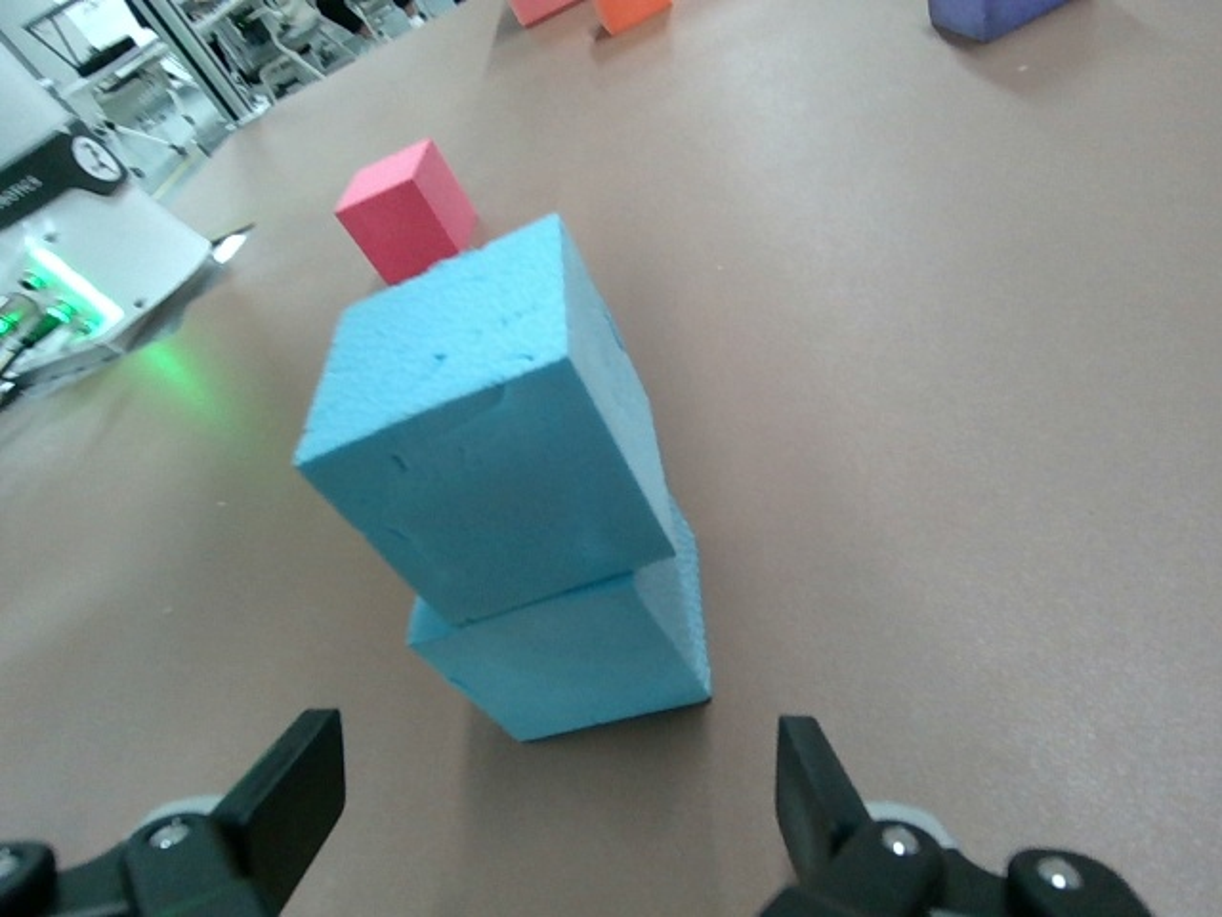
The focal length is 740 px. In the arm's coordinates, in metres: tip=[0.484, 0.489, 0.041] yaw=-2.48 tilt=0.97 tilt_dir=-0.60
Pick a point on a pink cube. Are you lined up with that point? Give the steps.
Pink cube: at (405, 209)
Spot straight below the gripper: (650, 806)
Offset right in the image ≈ -0.127 m
Offset up in the image ≈ 0.364 m
Image right, in the arm's axes = (cos(yaw), sin(yaw)) = (cos(-2.48), sin(-2.48)) = (-0.789, -0.614)
Image up, in the arm's axes = (-sin(yaw), cos(yaw)) = (0.614, -0.789)
Move = offset right × image right + offset up × image up = -0.127 × (-0.789, -0.614) + 0.364 × (0.614, -0.789) = (0.324, -0.209) m
Target = tip + move = (0.484, 0.489) + (0.324, -0.209) = (0.808, 0.280) m
Length of the move = √(0.324² + (-0.209)²) = 0.386 m
Lined up (within 0.02 m)? 0.386 ≥ 0.02, so no
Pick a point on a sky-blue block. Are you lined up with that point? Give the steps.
Sky-blue block: at (478, 434)
Spot straight below the gripper: (650, 806)
Offset right in the image ≈ 0.011 m (measured parallel to the ground, though from here the point appears left of the landing spot)
Offset up in the image ≈ 0.031 m
Image right, in the arm's axes = (cos(yaw), sin(yaw)) = (cos(-2.48), sin(-2.48)) = (-0.789, -0.614)
Image up, in the arm's axes = (-sin(yaw), cos(yaw)) = (0.614, -0.789)
Move = offset right × image right + offset up × image up = 0.011 × (-0.789, -0.614) + 0.031 × (0.614, -0.789) = (0.010, -0.031) m
Target = tip + move = (0.484, 0.489) + (0.010, -0.031) = (0.494, 0.458) m
Length of the move = √(0.010² + (-0.031)²) = 0.033 m
Lined up (within 0.02 m)? 0.033 ≥ 0.02, so no
